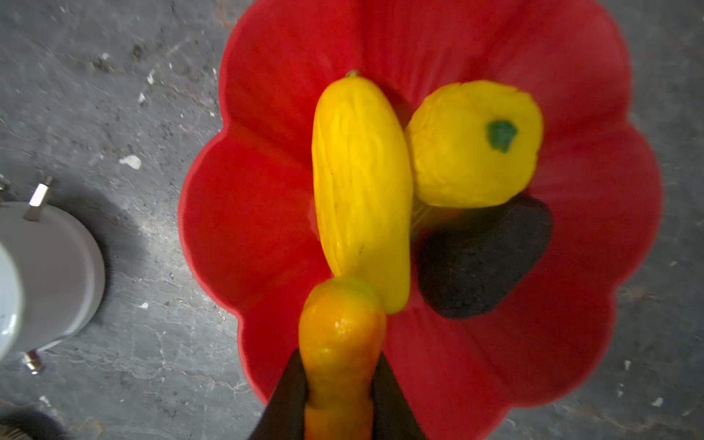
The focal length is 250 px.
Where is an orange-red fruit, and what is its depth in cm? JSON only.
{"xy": [343, 327], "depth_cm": 7.2}
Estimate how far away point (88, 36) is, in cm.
15.3
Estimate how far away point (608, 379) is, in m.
0.206
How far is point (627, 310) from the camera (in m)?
0.202
